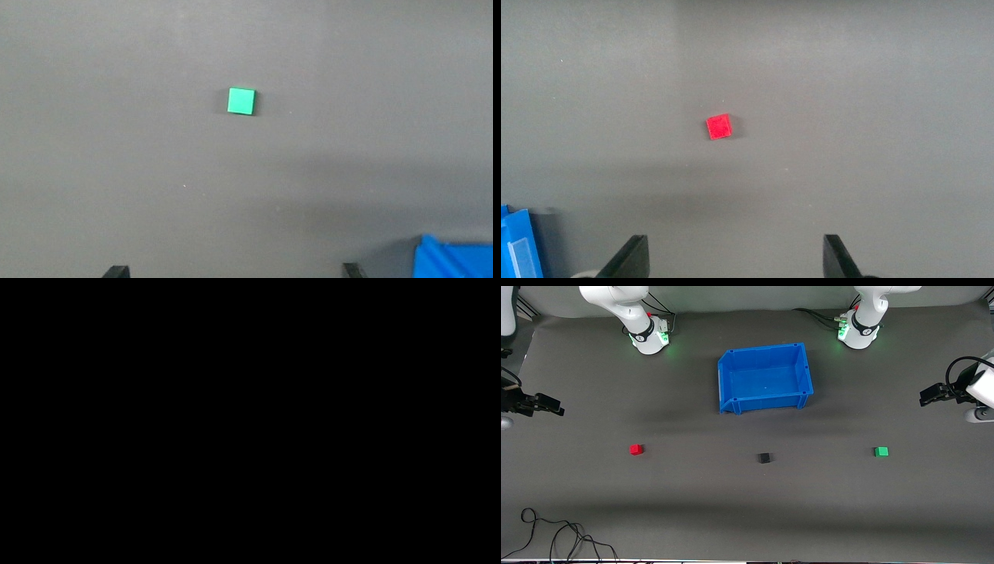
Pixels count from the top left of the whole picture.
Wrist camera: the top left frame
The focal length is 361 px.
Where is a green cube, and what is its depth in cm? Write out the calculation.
Position in the image: (241, 102)
Edge pixels: (228, 100), (254, 102)
Size in pixels = √((254 - 228)² + (102 - 100)²) = 26 px
Physical size ≈ 4.0 cm
Distance from the camera = focal length × physical size / size in pixels = 361 × 4.0 / 26 = 55.5 cm
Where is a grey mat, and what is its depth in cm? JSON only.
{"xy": [100, 64], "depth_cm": 55.5}
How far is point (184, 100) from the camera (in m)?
0.565
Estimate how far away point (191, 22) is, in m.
0.536
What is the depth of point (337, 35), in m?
0.532
